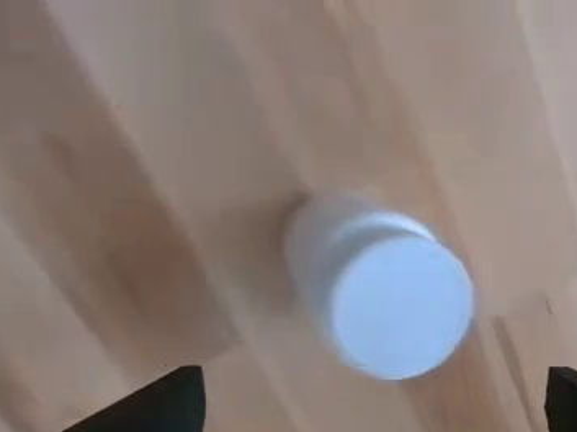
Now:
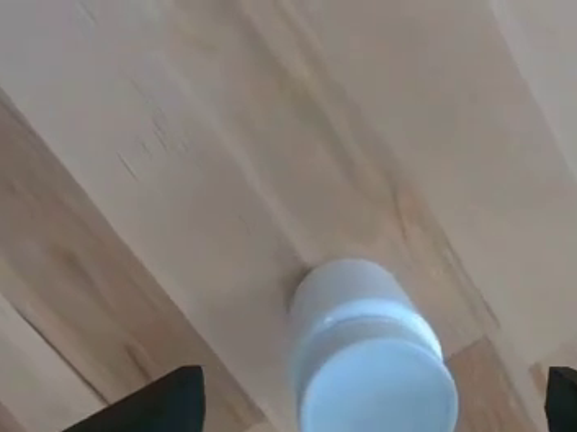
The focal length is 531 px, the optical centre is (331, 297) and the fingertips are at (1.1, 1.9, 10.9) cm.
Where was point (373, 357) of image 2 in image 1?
[400, 256]
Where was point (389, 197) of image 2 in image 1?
[394, 135]
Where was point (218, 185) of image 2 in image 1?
[233, 98]
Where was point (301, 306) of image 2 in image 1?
[301, 228]
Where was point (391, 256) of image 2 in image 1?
[388, 192]
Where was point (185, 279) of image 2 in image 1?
[185, 189]
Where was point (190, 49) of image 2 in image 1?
out of view
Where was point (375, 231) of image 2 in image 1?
[376, 166]
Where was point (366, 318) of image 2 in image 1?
[387, 226]
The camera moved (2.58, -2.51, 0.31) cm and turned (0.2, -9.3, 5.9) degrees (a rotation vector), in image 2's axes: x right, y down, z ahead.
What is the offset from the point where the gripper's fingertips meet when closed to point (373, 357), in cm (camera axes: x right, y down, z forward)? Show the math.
Match in image 1: (400, 256)
Lens distortion: small
With the camera's turn undone = (400, 256) rotated by (-0.2, 9.3, -5.9) degrees = (485, 245)
Shift in x = 485 - 373 = 112 px
Pixels from centre = 485 - 331 = 154 px
Depth = (focal length · move right - pixels from centre · move ahead) / shift = (531 · 2.58 - 154 · 0.31) / 112 = (1369.98 - 47.74) / 112 = 1322.24 / 112 = 11.8 cm
Right of the camera = (x - centre x) · depth / focal length = (373 - 331) · 11.8 / 531 = 0.9 cm
Down from the camera = (y - centre y) · depth / focal length = (357 - 297) · 11.8 / 531 = 1.3 cm
Offset = (right, down, depth) - fingertips = (0.9, 1.3, 11.8) - (1.1, 1.9, 10.9) = (-0.2, -0.6, 0.9) cm
Between the fingers? maybe
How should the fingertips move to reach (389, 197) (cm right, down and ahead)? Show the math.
Match in image 1: (394, 135)
Lens distortion: small
With the camera's turn undone = (394, 135) rotated by (-0.2, 9.3, -5.9) degrees = (466, 122)
Shift in x = 466 - 389 = 77 px
Pixels from centre = 466 - 331 = 135 px
Depth = (focal length · move right - pixels from centre · move ahead) / shift = (531 · 2.58 - 135 · 0.31) / 77 = (1369.98 - 41.85) / 77 = 1328.13 / 77 = 17.2 cm
Right of the camera = (x - centre x) · depth / focal length = (389 - 331) · 17.2 / 531 = 1.9 cm
Down from the camera = (y - centre y) · depth / focal length = (197 - 297) · 17.2 / 531 = -3.2 cm
Offset = (right, down, depth) - fingertips = (1.9, -3.2, 17.2) - (1.1, 1.9, 10.9) = (0.8, -5.1, 6.3) cm
Between the fingers? no
